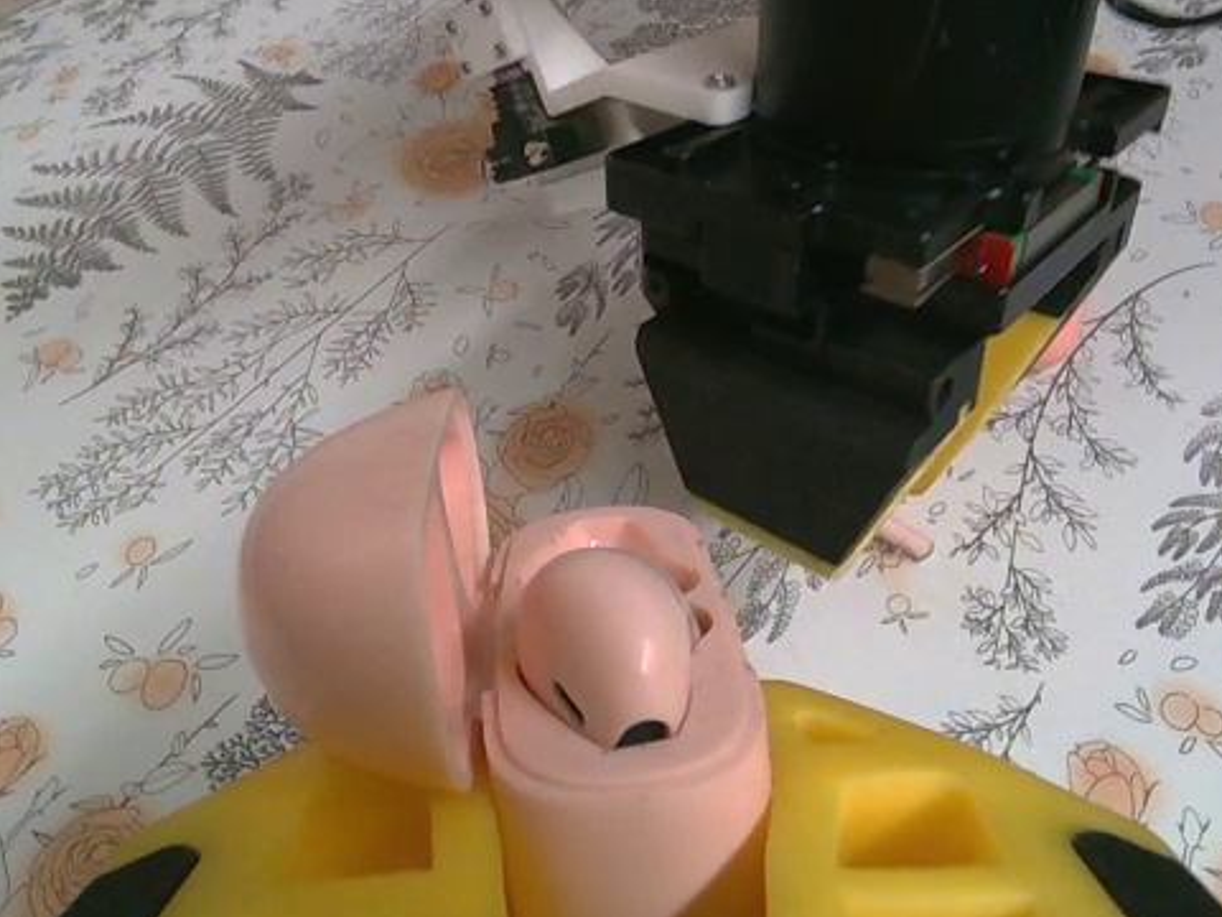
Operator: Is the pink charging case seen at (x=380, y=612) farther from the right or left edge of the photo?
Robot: Right.
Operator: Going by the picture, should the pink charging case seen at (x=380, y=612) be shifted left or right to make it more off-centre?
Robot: Left.
